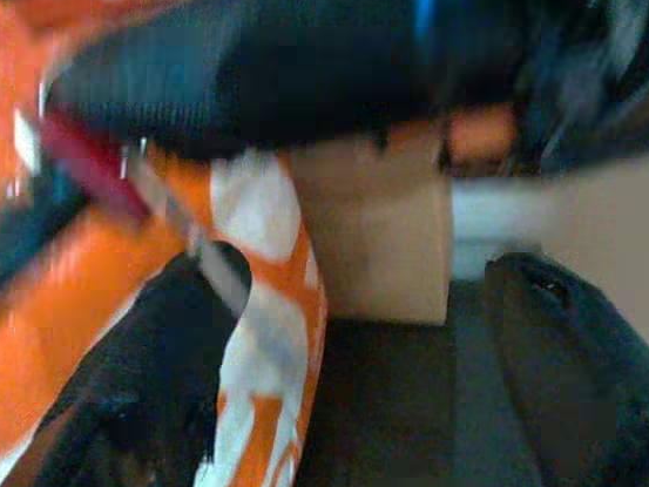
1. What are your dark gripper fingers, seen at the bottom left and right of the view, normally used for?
They are used for grasping and holding objects.
2. Report the depth value at pixel [615, 333].
0.07m
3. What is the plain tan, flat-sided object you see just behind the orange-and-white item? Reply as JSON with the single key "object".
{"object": "cardboard box"}
4. Is pixel [190, 336] farther from the camera than pixel [225, 481]?
no
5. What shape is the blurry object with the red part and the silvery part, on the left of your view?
Long and thin
6. Hey, which is nearer the camera, the spot at [88, 162] or pixel [386, 414]?
the spot at [88, 162]
7. Estimate depth: pixel [142, 148].
0.07m
